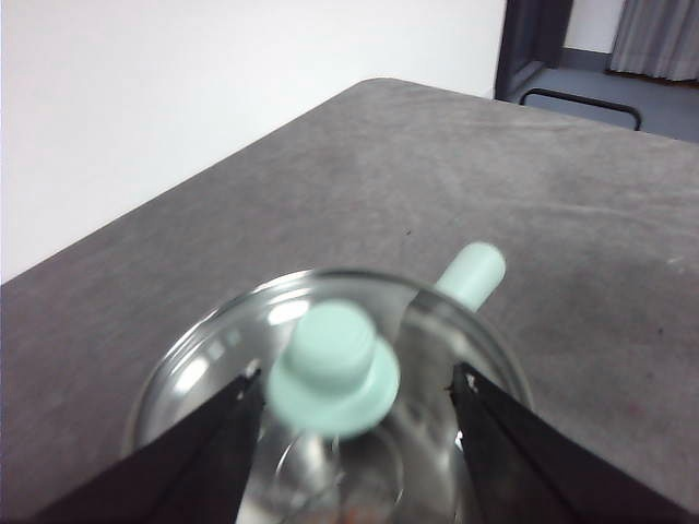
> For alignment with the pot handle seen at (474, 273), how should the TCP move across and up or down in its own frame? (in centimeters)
Right: 6.9 cm and down: 4.0 cm
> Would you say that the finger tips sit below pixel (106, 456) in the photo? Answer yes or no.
No
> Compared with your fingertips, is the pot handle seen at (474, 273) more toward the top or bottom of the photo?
Top
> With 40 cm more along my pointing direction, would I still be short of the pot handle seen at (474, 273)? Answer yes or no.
No
